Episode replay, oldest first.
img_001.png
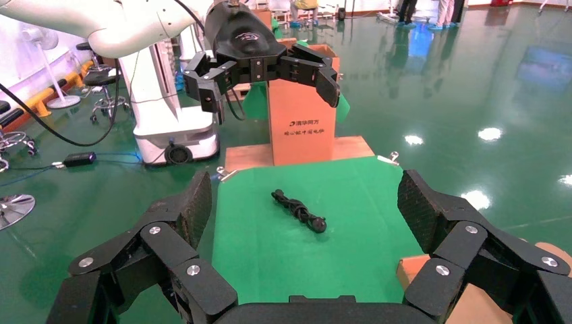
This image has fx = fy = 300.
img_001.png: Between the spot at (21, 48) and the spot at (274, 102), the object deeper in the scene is the spot at (21, 48).
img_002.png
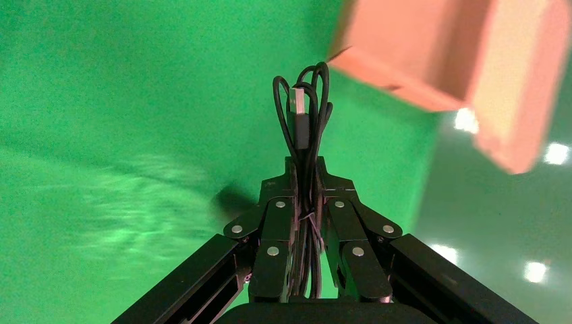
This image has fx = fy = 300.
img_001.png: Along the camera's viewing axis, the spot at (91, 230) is 1.37m out.
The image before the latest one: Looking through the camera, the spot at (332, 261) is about 0.67m away.
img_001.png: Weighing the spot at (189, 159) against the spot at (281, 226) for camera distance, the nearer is the spot at (281, 226).
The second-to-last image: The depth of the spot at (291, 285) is 0.62m.
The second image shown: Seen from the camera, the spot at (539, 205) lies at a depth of 0.50m.
